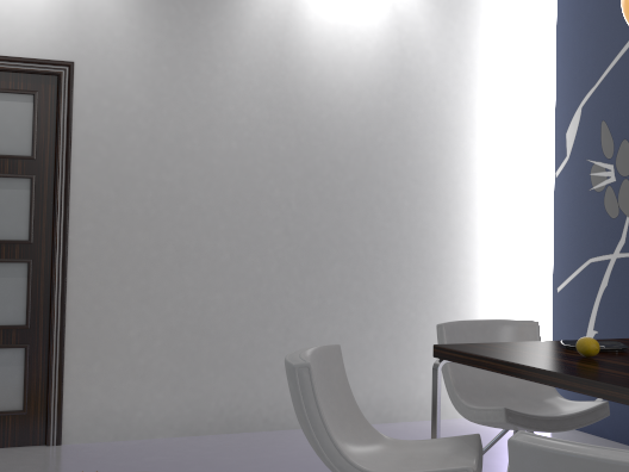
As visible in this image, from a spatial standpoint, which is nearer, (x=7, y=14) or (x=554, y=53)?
(x=7, y=14)

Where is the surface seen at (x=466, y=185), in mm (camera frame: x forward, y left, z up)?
(6734, -974, 325)

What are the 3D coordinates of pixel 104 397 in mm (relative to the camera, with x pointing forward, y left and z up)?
(5845, 1144, -876)

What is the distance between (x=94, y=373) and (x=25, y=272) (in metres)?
0.66

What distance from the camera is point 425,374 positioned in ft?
21.8

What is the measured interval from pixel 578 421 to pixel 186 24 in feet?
10.4

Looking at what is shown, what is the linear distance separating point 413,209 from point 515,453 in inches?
178

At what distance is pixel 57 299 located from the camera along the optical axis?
5723 millimetres

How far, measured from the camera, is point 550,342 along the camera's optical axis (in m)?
4.01

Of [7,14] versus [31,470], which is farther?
[7,14]

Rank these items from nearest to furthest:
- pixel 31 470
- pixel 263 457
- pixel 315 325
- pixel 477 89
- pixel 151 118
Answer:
pixel 31 470
pixel 263 457
pixel 151 118
pixel 315 325
pixel 477 89

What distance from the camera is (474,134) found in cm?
675

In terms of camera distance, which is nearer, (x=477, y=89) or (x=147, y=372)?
(x=147, y=372)

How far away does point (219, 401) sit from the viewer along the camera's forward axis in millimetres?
6108

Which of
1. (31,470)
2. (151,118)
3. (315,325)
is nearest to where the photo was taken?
(31,470)

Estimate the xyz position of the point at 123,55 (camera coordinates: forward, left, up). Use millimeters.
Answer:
(5841, 1058, 1001)

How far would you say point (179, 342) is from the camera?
19.7 feet

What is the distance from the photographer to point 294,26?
6243 millimetres

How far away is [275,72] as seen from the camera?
20.3 ft

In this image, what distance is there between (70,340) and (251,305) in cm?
104

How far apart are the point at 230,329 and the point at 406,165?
59.2 inches

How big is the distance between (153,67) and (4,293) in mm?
1470

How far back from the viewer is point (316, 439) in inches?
125
